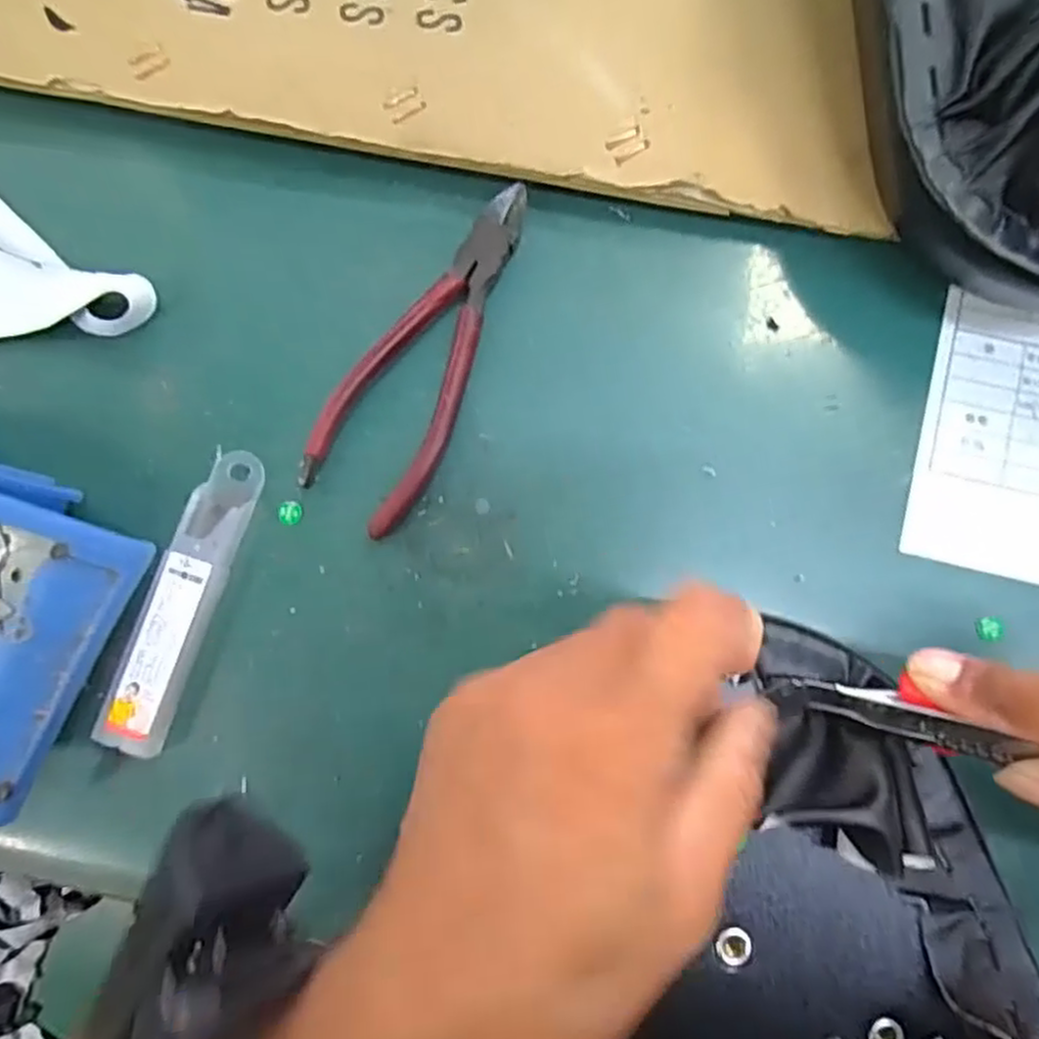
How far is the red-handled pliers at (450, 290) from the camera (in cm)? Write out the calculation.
Edge pixels: (509, 186), (307, 488)
Real size across the line of sight ≈ 15.2 cm
Size in the image = √((509 - 307)² + (488 - 186)²) = 363 px
Focal length ≈ 700 px
Distance = focal length × real size / size in the image = 700 × 15.2 / 363 = 29.3 cm
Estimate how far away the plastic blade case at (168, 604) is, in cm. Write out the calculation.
Edge pixels: (243, 450), (122, 753)
Real size across the line of sight ≈ 13.5 cm
Size in the image = √((243 - 122)² + (753 - 450)²) = 326 px
Distance = focal length × real size / size in the image = 700 × 13.5 / 326 = 29.0 cm
